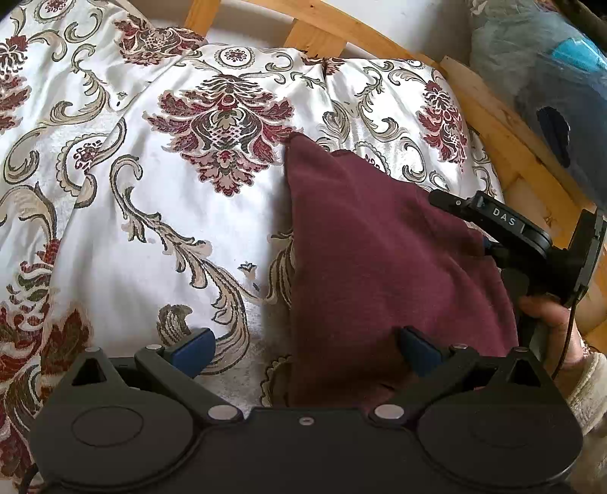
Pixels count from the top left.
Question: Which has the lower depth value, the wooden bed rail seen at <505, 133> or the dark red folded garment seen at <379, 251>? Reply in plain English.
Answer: Looks like the dark red folded garment.

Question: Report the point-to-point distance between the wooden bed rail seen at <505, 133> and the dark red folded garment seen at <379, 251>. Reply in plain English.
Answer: Around 491 mm.

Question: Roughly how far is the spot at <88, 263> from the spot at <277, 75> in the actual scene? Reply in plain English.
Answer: roughly 356 mm

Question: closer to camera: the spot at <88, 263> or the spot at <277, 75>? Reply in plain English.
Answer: Looks like the spot at <88, 263>.

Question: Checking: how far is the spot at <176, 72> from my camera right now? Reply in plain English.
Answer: I'd estimate 267 mm.

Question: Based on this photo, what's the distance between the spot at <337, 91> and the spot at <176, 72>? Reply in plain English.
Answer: Just about 230 mm.

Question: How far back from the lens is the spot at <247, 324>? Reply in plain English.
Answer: About 175 mm.

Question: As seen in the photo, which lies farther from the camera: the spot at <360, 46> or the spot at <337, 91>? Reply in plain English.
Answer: The more distant is the spot at <360, 46>.

